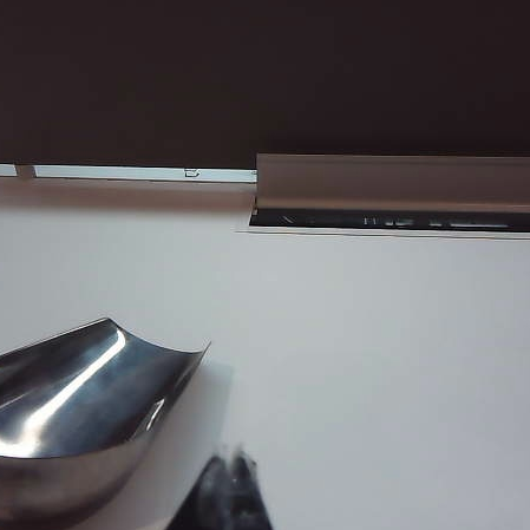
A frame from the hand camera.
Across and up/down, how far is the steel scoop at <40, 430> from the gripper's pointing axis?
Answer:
It's 4.7 in to the left and 5.8 in down.
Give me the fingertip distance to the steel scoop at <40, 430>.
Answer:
That's about 9.1 in.
